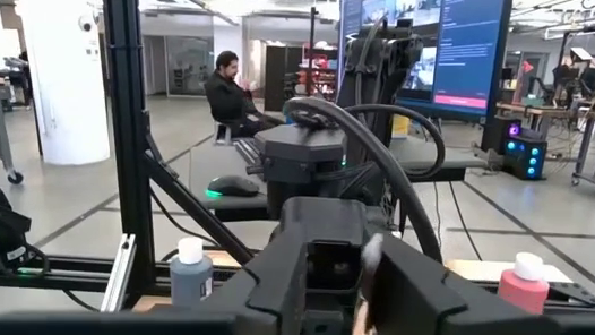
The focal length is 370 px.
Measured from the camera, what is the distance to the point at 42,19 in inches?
138.53

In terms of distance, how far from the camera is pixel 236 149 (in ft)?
4.267

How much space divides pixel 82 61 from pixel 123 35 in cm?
388.6

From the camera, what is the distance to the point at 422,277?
7.1 cm

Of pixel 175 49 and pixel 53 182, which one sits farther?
pixel 175 49

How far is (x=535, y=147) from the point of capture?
426.5cm

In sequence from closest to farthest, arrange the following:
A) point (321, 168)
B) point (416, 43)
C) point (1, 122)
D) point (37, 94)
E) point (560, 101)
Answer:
point (321, 168) < point (416, 43) < point (1, 122) < point (37, 94) < point (560, 101)

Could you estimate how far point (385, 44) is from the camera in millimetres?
394

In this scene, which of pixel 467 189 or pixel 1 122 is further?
pixel 467 189

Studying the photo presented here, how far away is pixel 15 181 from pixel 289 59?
10.909 feet

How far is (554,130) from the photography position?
500.5 centimetres

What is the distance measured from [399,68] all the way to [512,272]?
0.915 ft

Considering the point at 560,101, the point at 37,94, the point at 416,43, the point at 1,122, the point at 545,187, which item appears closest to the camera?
the point at 416,43

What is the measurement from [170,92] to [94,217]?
110.89 inches

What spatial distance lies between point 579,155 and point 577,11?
1919 millimetres

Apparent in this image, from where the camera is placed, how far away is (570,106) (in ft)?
14.315

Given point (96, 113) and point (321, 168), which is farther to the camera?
point (96, 113)

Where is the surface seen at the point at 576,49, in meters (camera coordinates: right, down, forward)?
(3.395, -1.438, 4.448)

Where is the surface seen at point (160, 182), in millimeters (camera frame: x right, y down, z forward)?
(-203, 23, 543)

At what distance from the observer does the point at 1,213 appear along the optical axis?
1.906 feet

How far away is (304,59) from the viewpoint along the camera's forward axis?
505.1cm

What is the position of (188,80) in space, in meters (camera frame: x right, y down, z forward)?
(-1.524, -1.207, 5.173)

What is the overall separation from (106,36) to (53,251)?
2349 mm
